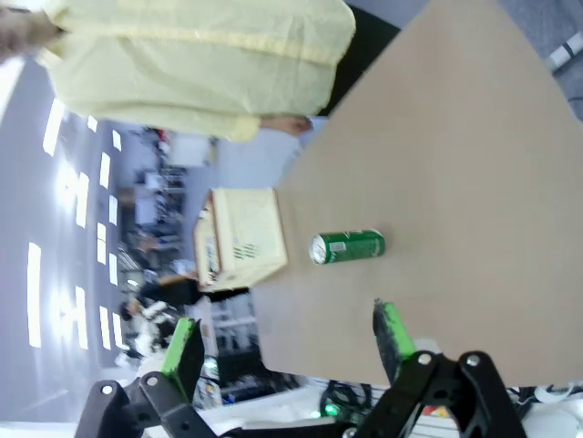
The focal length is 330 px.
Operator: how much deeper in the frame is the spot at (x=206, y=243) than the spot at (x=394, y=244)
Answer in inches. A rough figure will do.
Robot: The distance from the camera to the spot at (x=206, y=243) exceeds that to the spot at (x=394, y=244) by 25 inches.
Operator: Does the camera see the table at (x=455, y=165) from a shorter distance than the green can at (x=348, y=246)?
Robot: yes
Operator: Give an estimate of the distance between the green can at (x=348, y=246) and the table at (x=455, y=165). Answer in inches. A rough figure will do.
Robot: The distance from the green can at (x=348, y=246) to the table at (x=455, y=165) is 9 inches.
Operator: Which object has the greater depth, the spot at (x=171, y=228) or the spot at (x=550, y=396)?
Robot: Depth comparison of the spot at (x=171, y=228) and the spot at (x=550, y=396): the farther is the spot at (x=171, y=228).
